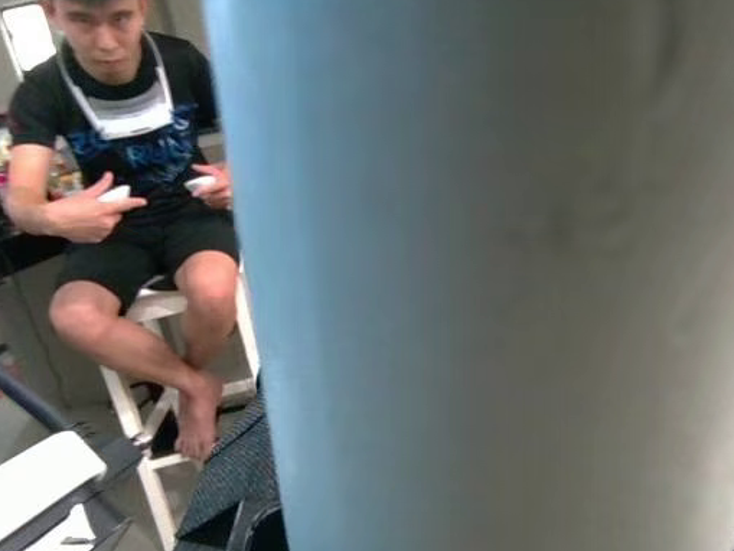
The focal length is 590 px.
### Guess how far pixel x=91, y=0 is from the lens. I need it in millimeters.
About 999 millimeters.

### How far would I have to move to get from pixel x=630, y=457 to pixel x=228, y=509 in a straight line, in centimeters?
About 4.4 centimeters.

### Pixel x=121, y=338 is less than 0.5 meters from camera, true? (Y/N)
N.

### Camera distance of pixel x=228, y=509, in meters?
About 0.067 meters.

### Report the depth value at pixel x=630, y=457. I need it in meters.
About 0.050 meters.

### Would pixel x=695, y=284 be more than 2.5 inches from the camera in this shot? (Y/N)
N.

